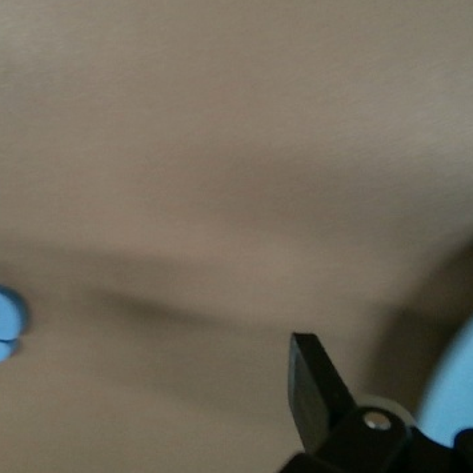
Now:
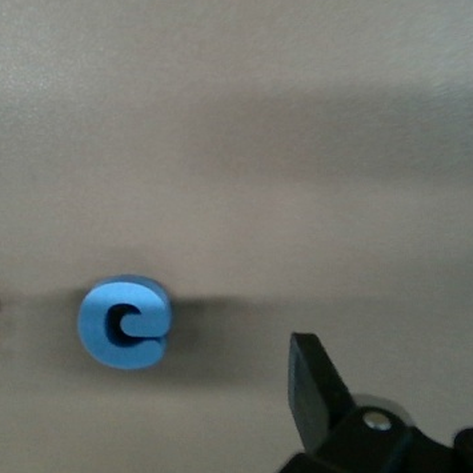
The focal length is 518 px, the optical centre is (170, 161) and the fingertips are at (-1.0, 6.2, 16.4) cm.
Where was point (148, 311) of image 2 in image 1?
[2, 317]
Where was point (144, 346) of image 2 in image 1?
out of view
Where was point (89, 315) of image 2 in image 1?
out of view
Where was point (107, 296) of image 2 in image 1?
out of view
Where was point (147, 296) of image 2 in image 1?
[4, 305]
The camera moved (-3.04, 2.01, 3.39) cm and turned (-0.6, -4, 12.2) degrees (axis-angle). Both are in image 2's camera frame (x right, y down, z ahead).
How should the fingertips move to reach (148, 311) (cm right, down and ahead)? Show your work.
Match in image 1: (2, 317)
Lens distortion: small
Without the rotation = (2, 317) rotated by (0.6, 4, -12.2) degrees = (76, 336)
Shift in x = 76 - 148 = -72 px
Pixels from centre = 76 - 170 = -94 px
Depth = (focal length * move right - pixels from centre * move ahead) / shift = (518 * (-3.04) - (-94) * 3.39) / (-72) = (-1574.72 - (-318.66)) / (-72) = -1256.06 / (-72) = 17.4 cm
Right of the camera = (x - centre x) * depth / focal length = (148 - 170) * 17.4 / 518 = -0.7 cm
Down from the camera = (y - centre y) * depth / focal length = (311 - 161) * 17.4 / 518 = 5.0 cm
From the fingertips = (right, down, depth) - fingertips = (-0.7, 5.0, 17.4) - (-1.0, 6.2, 16.4) = (0.3, -1.2, 1.0) cm
Between the fingers? maybe
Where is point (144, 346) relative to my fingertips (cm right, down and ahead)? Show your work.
Match in image 1: out of view, so can't triangulate
Estimated depth: about 17.8 cm
Right of the camera = (x - centre x) * depth / focal length = (144 - 170) * 17.8 / 518 = -0.9 cm
Down from the camera = (y - centre y) * depth / focal length = (346 - 161) * 17.8 / 518 = 6.4 cm
From the fingertips = (right, down, depth) - fingertips = (-0.9, 6.4, 17.8) - (-1.0, 6.2, 16.4) = (0.1, 0.2, 1.4) cm
Between the fingers? maybe
